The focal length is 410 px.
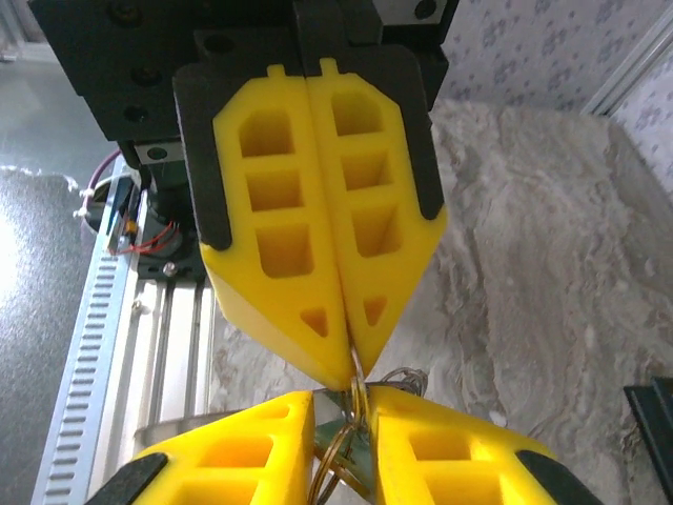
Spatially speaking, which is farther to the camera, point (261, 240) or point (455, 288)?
point (455, 288)

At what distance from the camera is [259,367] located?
0.409 meters

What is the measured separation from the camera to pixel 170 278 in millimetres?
440

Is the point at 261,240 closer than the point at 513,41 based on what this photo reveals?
Yes

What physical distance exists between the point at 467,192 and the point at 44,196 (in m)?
0.541

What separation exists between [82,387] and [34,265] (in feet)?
0.480

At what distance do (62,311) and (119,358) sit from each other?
78 mm

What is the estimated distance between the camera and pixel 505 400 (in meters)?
0.439

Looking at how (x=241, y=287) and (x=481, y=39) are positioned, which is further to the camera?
(x=481, y=39)

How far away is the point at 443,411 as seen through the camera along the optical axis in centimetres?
7.8

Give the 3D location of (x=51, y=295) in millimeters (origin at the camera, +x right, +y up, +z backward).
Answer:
(-290, -42, -411)

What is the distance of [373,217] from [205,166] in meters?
0.035

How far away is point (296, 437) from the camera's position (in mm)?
70

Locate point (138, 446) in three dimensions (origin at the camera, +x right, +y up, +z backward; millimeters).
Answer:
(-174, -169, -355)

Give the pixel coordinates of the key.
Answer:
(338,437)

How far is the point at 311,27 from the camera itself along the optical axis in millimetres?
86

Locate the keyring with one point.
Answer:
[359,403]

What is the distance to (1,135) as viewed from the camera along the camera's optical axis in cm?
49.5

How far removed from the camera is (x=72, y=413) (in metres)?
0.359
